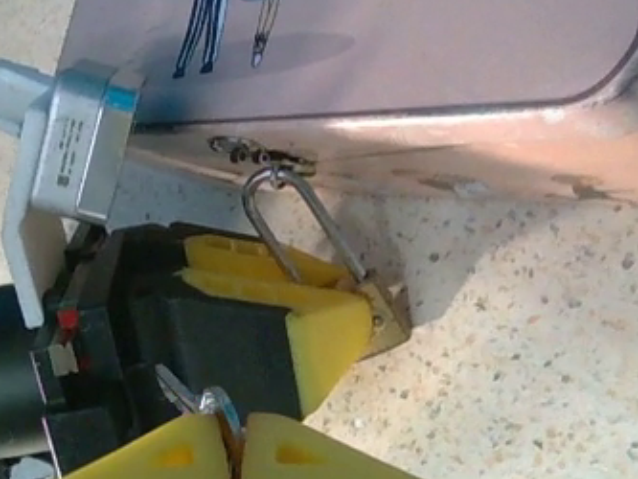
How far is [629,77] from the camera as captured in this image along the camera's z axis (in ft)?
0.450

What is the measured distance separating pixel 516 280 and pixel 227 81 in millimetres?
107

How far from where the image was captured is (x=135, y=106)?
0.200 metres

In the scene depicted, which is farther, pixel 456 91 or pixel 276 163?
pixel 276 163

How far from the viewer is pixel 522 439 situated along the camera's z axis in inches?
8.96

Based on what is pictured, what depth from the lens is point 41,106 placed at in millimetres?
198

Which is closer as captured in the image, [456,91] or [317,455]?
[317,455]

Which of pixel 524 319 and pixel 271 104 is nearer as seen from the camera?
pixel 271 104

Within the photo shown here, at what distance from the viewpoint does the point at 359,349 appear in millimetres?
248

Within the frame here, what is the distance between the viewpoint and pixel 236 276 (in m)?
0.235

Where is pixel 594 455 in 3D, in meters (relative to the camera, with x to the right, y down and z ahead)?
(0.072, 0.057, 0.213)

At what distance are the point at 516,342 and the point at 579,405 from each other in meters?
0.025

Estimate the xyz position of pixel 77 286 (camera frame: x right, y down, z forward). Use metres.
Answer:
(-0.071, 0.014, 0.215)

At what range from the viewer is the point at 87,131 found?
19.7 centimetres

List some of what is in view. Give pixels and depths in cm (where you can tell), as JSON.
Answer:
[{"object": "padlock", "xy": [391, 317], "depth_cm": 25.4}, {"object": "key", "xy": [209, 403]}]

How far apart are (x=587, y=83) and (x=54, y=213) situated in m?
0.148

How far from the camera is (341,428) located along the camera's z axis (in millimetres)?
271
